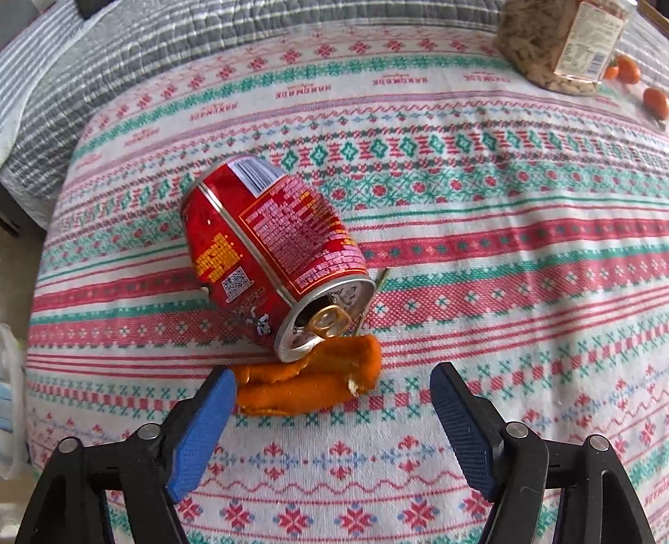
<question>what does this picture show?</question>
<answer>a robot gripper is facing a crumpled drink can and a bit of orange peel on a festive-looking cloth.</answer>
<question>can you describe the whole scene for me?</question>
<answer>a dented red drink can lies on its side on a patterned cloth, with a piece of orange peel just in front of it. a clear jar and a few small orange fruits sit near the top right corner, and there's grey striped quilted fabric behind. two dark gripper fingers with blue pads reach in from the bottom.</answer>
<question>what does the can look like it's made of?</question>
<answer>thin metal, probably aluminium</answer>
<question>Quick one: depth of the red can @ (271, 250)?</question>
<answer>12 cm.</answer>
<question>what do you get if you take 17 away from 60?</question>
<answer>43</answer>
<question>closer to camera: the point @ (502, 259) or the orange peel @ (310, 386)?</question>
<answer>The orange peel.</answer>
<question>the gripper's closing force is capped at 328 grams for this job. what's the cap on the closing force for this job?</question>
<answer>the closing force is capped at 328 grams.</answer>
